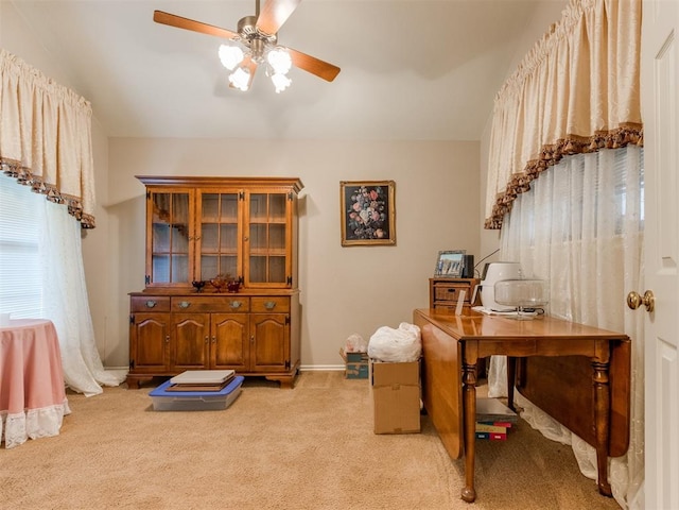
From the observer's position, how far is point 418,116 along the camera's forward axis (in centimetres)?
334

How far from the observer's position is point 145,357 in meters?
3.00

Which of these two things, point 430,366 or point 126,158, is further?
point 126,158

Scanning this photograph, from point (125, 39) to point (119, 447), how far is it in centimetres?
283

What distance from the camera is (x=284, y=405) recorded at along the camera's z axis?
8.52 feet

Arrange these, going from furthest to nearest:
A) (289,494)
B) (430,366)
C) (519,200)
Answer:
(519,200) > (430,366) > (289,494)

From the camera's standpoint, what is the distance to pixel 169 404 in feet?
8.30

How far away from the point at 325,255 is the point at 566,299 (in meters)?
2.10

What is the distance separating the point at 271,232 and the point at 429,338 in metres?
1.76

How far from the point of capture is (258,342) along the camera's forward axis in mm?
3018

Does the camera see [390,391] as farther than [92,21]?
No

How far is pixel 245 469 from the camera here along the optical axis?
174cm

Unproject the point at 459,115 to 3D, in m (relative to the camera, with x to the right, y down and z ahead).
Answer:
(1.10, -1.28, 3.32)

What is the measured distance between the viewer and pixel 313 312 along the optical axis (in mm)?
3533

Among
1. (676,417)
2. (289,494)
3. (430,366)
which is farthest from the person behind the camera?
(430,366)

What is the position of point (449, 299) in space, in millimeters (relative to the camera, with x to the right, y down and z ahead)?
(922, 370, 3041)

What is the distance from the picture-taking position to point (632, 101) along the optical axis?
1.43 metres

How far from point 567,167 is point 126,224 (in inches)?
144

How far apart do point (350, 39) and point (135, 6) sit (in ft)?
5.06

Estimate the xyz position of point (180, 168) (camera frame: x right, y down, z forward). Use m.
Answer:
(-1.55, -0.85, 3.55)

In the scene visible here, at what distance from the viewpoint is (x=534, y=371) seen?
7.02 ft

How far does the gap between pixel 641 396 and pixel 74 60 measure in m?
4.19

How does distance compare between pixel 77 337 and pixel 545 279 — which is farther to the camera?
pixel 77 337
